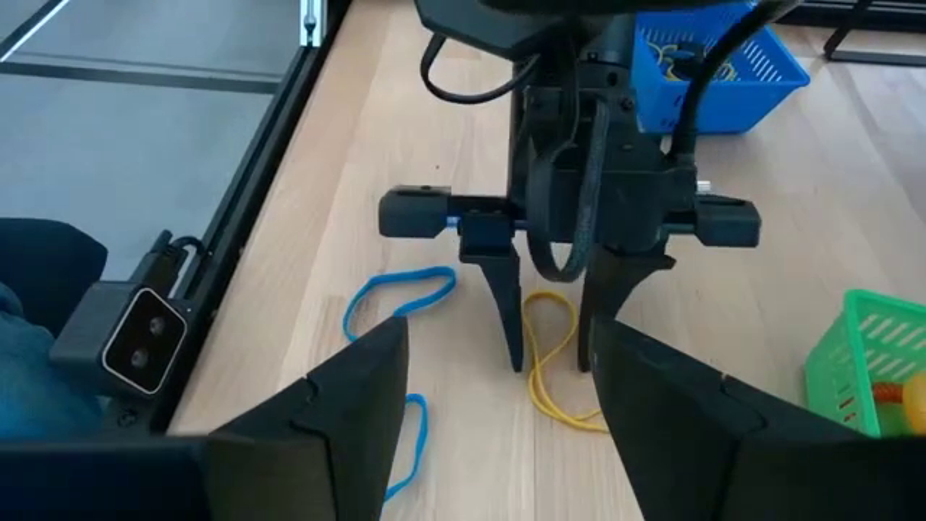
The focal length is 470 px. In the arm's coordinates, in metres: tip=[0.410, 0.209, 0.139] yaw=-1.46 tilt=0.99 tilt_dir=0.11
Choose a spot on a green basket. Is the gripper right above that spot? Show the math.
Green basket: at (847, 355)
Going straight down, the gripper lands at: (481, 476)
Gap right in the picture ≈ 0.176 m
Gap up in the picture ≈ 0.047 m
Picture right, in the arm's axes = (cos(yaw), sin(yaw)) = (cos(-1.46), sin(-1.46)) = (0.111, -0.994)
Picture up, in the arm's axes = (-sin(yaw), cos(yaw)) = (0.994, 0.111)
Move = gap right × picture right + gap up × picture up = 0.176 × (0.111, -0.994) + 0.047 × (0.994, 0.111) = (0.066, -0.170) m
New position = tip + move = (0.410, 0.209) + (0.066, -0.170) = (0.476, 0.039) m
Length of the move = √(0.066² + (-0.170)²) = 0.182 m
Lined up (within 0.02 m)? 0.182 ≥ 0.02, so no
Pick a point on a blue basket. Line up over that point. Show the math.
Blue basket: at (738, 102)
Going straight down, the gripper lands at: (481, 476)
Gap right in the picture ≈ 0.196 m
Gap up in the picture ≈ 0.252 m
Picture right, in the arm's axes = (cos(yaw), sin(yaw)) = (cos(-1.46), sin(-1.46)) = (0.111, -0.994)
Picture up, in the arm's axes = (-sin(yaw), cos(yaw)) = (0.994, 0.111)
Move = gap right × picture right + gap up × picture up = 0.196 × (0.111, -0.994) + 0.252 × (0.994, 0.111) = (0.272, -0.167) m
New position = tip + move = (0.410, 0.209) + (0.272, -0.167) = (0.682, 0.042) m
Length of the move = √(0.272² + (-0.167)²) = 0.319 m
Lined up already (within 0.02 m)? 0.319 ≥ 0.02, so no
